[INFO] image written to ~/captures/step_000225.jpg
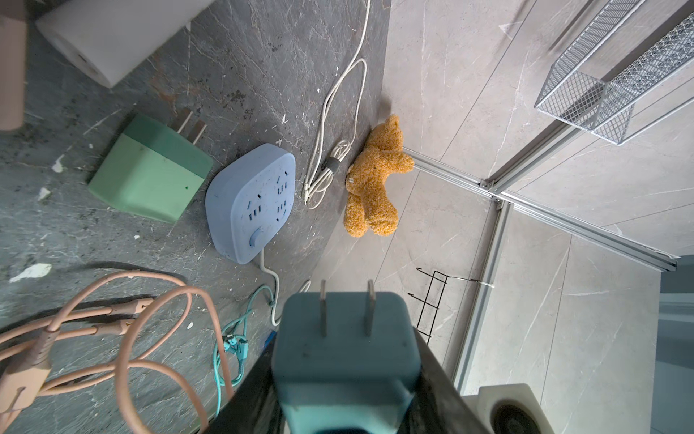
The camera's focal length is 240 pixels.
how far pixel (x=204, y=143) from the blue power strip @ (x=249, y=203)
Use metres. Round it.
about 0.05 meters

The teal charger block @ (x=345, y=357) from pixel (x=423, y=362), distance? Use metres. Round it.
about 0.03 meters

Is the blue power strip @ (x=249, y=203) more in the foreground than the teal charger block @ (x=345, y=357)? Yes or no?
no

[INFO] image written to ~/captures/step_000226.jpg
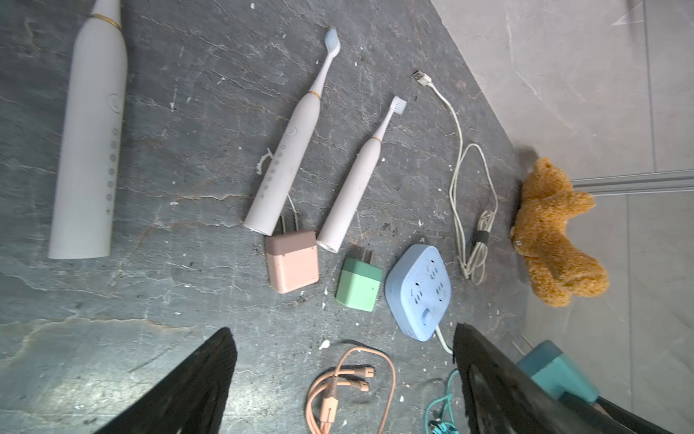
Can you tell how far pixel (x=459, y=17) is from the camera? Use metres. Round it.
about 0.43 meters

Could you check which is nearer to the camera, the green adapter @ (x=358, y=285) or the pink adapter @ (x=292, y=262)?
the pink adapter

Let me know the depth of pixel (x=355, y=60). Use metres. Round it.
about 0.30 meters

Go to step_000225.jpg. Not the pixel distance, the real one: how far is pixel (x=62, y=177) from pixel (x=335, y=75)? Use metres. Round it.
about 0.30 meters

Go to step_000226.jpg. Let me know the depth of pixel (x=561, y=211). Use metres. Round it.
about 0.51 meters

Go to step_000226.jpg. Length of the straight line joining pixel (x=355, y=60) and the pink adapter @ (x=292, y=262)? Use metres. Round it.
about 0.24 meters

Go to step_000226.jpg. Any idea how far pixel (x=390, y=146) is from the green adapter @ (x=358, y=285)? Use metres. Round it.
about 0.18 meters

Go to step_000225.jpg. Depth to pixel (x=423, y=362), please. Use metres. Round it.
about 0.08 meters

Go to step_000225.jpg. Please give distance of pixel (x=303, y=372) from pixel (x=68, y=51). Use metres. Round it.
about 0.14 meters

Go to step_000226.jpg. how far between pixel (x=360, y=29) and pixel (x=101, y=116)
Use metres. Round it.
about 0.28 meters

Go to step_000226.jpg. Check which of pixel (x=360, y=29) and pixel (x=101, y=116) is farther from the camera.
pixel (x=360, y=29)

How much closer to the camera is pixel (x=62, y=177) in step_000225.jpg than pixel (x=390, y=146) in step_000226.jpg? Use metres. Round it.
0.22 meters

